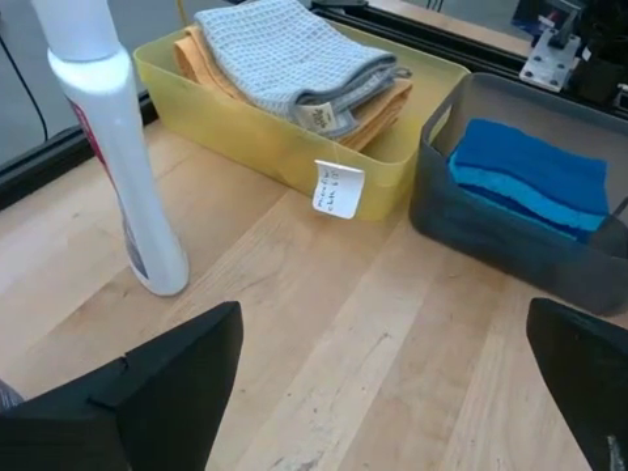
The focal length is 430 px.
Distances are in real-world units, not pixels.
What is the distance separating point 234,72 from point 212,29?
6.1 cm

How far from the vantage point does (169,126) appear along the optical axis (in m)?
0.402

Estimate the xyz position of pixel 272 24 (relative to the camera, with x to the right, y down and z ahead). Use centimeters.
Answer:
(-3.8, -19.8, 40.1)

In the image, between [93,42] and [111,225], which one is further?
[111,225]

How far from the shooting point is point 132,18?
257.0 centimetres

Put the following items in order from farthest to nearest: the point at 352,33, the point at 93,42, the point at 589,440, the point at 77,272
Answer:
the point at 352,33 > the point at 77,272 > the point at 93,42 > the point at 589,440

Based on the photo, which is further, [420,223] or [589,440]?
[420,223]

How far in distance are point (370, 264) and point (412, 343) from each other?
0.224ft

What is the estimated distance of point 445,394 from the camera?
0.251m

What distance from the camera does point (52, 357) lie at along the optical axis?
256 millimetres

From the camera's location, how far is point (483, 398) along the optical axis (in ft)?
0.820

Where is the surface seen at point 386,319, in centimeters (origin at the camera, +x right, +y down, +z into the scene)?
(5.0, 5.7, 28.4)

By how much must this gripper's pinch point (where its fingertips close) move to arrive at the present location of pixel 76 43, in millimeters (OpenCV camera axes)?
(-113, -97, 69)

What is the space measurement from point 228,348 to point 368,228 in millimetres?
254

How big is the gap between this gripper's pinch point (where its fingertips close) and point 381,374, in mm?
165

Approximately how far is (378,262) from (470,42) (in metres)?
0.400

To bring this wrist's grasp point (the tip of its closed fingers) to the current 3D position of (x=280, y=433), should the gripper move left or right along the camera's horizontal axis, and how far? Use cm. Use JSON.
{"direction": "left", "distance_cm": 3.6}

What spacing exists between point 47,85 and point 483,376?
233.8 cm

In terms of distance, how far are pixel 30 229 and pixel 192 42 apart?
0.207 meters

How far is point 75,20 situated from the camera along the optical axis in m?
0.172

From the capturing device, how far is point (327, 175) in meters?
0.313

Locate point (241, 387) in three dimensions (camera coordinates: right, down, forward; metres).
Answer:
(-0.042, 0.089, 0.249)

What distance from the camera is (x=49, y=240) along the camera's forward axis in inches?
12.37

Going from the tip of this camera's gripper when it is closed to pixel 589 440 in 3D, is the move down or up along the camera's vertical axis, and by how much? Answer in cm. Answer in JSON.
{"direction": "down", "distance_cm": 2.1}

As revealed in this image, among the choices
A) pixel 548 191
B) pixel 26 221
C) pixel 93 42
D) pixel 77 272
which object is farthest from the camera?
pixel 26 221

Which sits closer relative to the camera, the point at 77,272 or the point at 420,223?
the point at 77,272

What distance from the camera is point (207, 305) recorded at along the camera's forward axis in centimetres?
28.5
